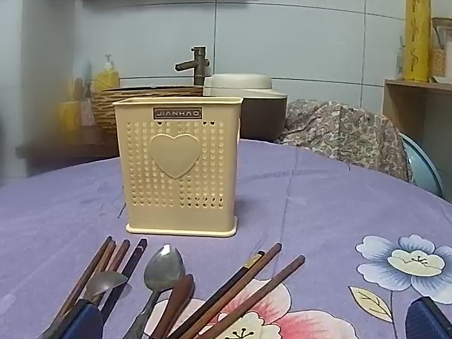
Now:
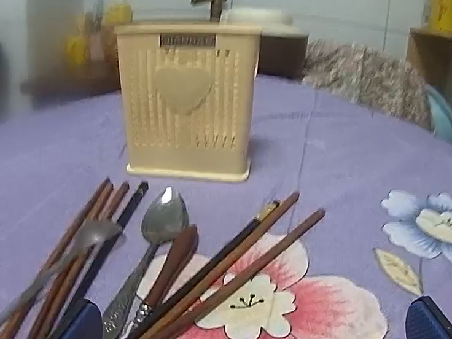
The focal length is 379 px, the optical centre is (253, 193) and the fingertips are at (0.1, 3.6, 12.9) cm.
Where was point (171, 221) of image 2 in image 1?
[170, 271]
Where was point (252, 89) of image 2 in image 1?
[236, 154]
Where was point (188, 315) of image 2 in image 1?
out of view
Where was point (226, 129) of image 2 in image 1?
[214, 191]
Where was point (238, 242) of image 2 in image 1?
[229, 287]
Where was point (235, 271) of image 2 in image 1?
[228, 310]
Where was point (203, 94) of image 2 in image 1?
[193, 160]
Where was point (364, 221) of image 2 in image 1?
[340, 264]
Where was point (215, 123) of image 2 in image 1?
[204, 186]
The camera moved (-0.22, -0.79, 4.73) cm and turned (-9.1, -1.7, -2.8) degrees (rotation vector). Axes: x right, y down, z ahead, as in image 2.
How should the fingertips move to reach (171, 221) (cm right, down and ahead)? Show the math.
In image 1: (170, 271)
Lens distortion: too large to triangulate
Depth by eye ~ 29.1 cm
Right of the camera = (x - centre x) * depth / focal length = (171 - 253) * 29.1 / 379 = -6.3 cm
Down from the camera = (y - centre y) * depth / focal length = (221 - 193) * 29.1 / 379 = 2.1 cm
From the fingertips = (right, down, depth) - fingertips = (-6.3, 2.1, 29.1) - (0.1, 3.6, 12.9) = (-6.4, -1.5, 16.2) cm
Would closing now pinch that exact spot? no
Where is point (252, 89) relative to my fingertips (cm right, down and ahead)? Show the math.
In image 1: (236, 154)
Lens distortion: small
With the camera's turn undone = (236, 154) rotated by (9.1, 1.7, 2.8) degrees = (250, 91)
Shift in x = 250 - 252 = -2 px, too small to triangulate
Depth by eye ~ 34.9 cm
Right of the camera ~ -0.1 cm
Down from the camera ~ -9.8 cm
From the fingertips = (right, down, depth) - fingertips = (-0.1, -9.8, 34.9) - (0.1, 3.6, 12.9) = (-0.2, -13.4, 22.0) cm
Would closing now pinch that exact spot? no
